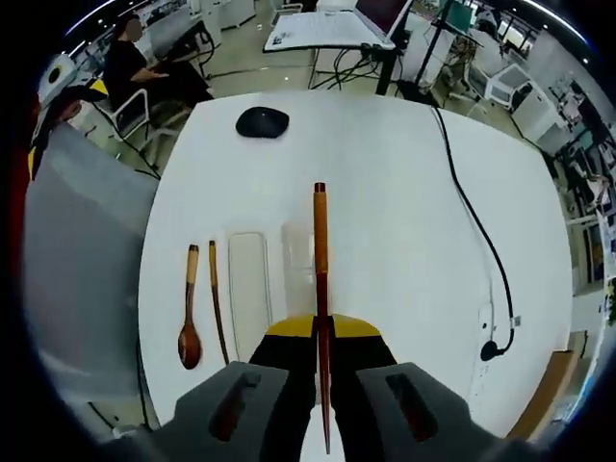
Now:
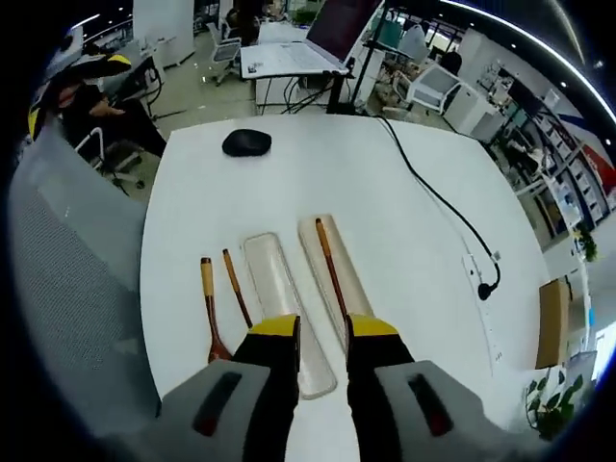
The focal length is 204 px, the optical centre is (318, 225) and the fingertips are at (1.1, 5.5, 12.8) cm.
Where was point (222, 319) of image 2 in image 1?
[197, 308]
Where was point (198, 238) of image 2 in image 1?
[196, 221]
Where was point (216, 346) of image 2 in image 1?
[187, 330]
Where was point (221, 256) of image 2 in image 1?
[207, 247]
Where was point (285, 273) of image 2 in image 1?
[263, 278]
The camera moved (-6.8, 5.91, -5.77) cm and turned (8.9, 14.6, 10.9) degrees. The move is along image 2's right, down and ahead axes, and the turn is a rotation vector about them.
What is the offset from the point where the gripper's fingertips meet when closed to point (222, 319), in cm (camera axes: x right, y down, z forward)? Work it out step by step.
In image 1: (197, 308)
Lens distortion: too large to triangulate
Depth ≈ 22.0 cm
Right of the camera ≈ -12.3 cm
Down from the camera ≈ 12.1 cm
Offset = (right, down, depth) - fingertips = (-12.3, 12.1, 22.0) - (1.1, 5.5, 12.8) = (-13.4, 6.6, 9.2) cm
Is that point where the fingertips would close? no
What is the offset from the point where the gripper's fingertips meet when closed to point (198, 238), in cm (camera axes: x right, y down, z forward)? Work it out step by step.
In image 1: (196, 221)
Lens distortion: too large to triangulate
Depth ≈ 26.7 cm
Right of the camera ≈ -17.9 cm
Down from the camera ≈ 1.9 cm
Offset = (right, down, depth) - fingertips = (-17.9, 1.9, 26.7) - (1.1, 5.5, 12.8) = (-19.0, -3.6, 13.9) cm
Is that point where the fingertips would close? no
